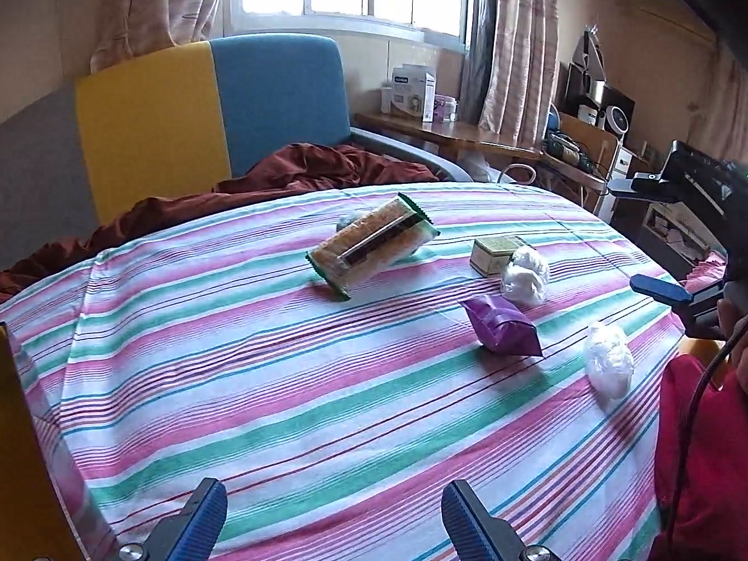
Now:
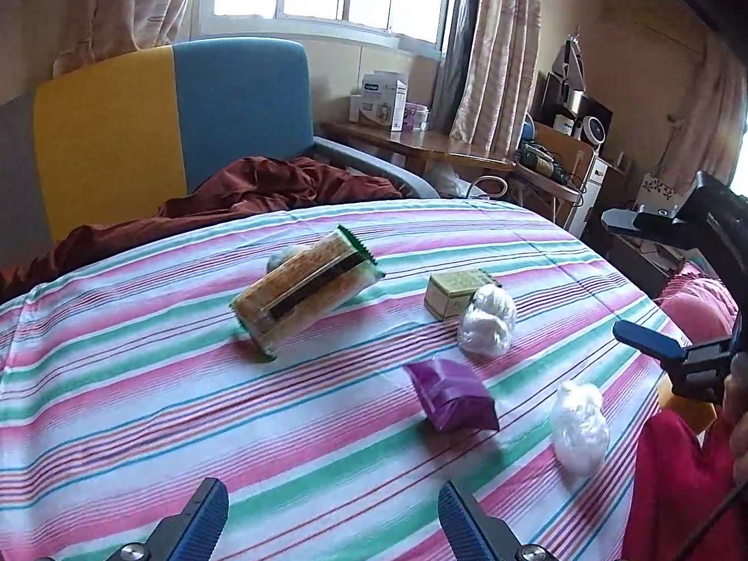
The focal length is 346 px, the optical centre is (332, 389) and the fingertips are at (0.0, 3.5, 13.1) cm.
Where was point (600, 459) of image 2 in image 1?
[628, 381]
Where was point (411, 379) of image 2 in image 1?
[467, 312]
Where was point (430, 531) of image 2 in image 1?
[493, 429]
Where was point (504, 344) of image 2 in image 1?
[540, 295]
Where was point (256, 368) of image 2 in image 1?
[335, 305]
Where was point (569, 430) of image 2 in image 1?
[599, 359]
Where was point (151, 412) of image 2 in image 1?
[242, 337]
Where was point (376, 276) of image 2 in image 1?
[433, 233]
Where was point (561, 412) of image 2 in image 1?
[591, 345]
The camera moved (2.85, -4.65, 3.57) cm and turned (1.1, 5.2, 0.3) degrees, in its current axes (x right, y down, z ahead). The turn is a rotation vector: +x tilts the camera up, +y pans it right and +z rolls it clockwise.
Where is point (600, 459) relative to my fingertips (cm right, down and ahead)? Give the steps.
In image 1: (628, 381)
Lens distortion: too large to triangulate
Depth ≈ 16.2 cm
Right of the camera ≈ 16.5 cm
Down from the camera ≈ 4.3 cm
From the fingertips = (right, down, depth) - fingertips = (16.5, 4.3, 16.2) - (0.0, 3.5, 13.1) = (16.5, 0.8, 3.1) cm
Between the fingers? no
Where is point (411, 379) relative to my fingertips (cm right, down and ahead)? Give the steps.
In image 1: (467, 312)
Lens distortion: too large to triangulate
Depth ≈ 20.9 cm
Right of the camera = (x - centre x) × depth / focal length = (411 - 332) × 20.9 / 346 = 4.8 cm
Down from the camera = (y - centre y) × depth / focal length = (379 - 389) × 20.9 / 346 = -0.6 cm
From the fingertips = (right, down, depth) - fingertips = (4.8, -0.6, 20.9) - (0.0, 3.5, 13.1) = (4.8, -4.1, 7.8) cm
Between the fingers? no
